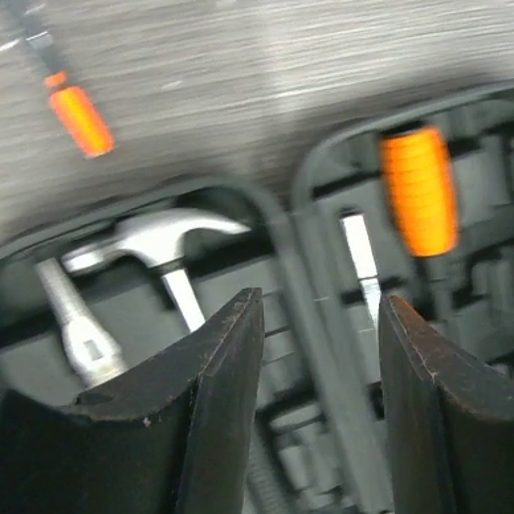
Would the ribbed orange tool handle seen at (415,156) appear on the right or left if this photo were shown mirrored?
left
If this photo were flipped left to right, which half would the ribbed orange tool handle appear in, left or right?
left
